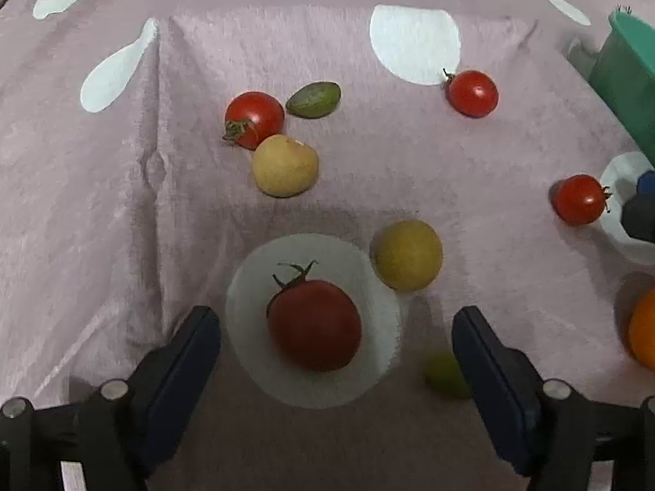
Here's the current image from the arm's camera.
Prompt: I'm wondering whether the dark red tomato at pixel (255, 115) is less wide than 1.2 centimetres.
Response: no

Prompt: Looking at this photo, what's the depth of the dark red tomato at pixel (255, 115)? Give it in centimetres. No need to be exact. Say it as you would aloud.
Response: seventeen centimetres

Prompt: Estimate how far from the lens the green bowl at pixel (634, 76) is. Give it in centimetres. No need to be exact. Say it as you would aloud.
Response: eighteen centimetres

